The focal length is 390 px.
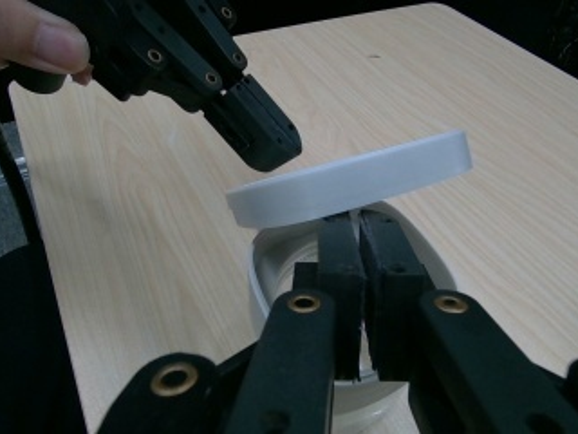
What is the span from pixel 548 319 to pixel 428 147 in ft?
0.741

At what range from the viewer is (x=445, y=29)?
1.760 feet

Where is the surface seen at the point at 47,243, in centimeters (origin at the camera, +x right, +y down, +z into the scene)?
(-16.2, 1.8, 27.8)

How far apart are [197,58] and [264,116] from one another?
0.110ft

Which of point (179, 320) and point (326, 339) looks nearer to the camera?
point (326, 339)

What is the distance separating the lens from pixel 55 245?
27.8 cm

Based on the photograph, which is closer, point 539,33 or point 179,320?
point 179,320

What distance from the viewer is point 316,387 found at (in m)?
0.053

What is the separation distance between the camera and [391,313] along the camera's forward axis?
2.96 inches

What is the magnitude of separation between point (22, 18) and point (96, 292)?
16.9 centimetres

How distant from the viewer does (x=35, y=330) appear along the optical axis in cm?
31.3

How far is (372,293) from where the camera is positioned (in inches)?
3.12

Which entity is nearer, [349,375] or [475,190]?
[349,375]

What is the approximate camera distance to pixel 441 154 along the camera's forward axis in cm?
9.5

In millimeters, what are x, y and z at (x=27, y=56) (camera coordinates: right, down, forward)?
(-86, -53, 137)

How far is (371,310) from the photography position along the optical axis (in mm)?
80

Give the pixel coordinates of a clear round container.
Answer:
[273,263]
